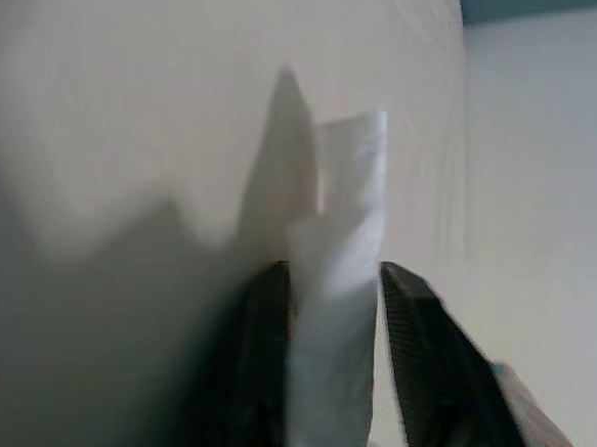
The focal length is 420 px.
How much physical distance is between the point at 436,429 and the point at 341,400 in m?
0.019

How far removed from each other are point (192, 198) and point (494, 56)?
943 mm

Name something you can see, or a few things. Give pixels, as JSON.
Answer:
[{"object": "crumpled white tissue", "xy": [345, 185]}]

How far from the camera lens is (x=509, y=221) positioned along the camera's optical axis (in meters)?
0.823

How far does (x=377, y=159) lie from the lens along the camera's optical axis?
10.2 centimetres

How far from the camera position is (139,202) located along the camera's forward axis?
7.2 centimetres

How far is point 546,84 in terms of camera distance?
83.7 centimetres

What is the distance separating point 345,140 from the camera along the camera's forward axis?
0.104m

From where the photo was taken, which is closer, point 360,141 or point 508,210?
point 360,141

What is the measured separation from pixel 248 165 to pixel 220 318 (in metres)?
0.036

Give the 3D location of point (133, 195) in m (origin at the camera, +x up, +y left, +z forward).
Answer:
(0.005, 0.029, 0.072)

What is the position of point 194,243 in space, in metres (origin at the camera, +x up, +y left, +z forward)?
(-0.004, 0.021, 0.082)

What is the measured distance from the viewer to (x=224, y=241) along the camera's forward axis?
0.090 meters

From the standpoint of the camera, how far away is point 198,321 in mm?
80

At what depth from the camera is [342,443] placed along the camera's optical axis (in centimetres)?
8.1

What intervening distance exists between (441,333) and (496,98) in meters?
0.903

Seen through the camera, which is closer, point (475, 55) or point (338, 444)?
point (338, 444)

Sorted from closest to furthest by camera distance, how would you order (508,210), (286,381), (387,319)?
(286,381)
(387,319)
(508,210)
